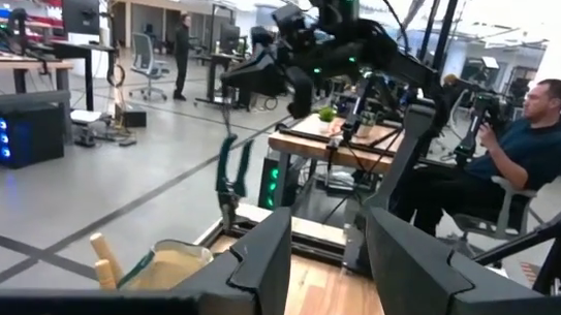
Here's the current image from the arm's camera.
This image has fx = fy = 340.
Operator: the depth at the surface at (x=267, y=195) in cm? Use a full sentence.
Robot: The z-distance from the camera to the surface at (x=267, y=195) is 242 centimetres.
Operator: The surface at (x=27, y=223) is how far from the surface at (x=178, y=48) in cm? Use a full sentence.
Robot: As the crow flies, the surface at (x=178, y=48) to the surface at (x=27, y=223) is 360 centimetres.
Operator: Say how much deeper the surface at (x=27, y=223) sits than the surface at (x=374, y=68). Report lengths in cm. Use a full sentence.
Robot: Depth-wise, the surface at (x=27, y=223) exceeds the surface at (x=374, y=68) by 173 centimetres.
Operator: Work out how far the surface at (x=160, y=167) is from the surface at (x=173, y=23). Report lengths in cm. Use a full sentence.
Robot: The distance from the surface at (x=160, y=167) to the surface at (x=173, y=23) is 286 centimetres.
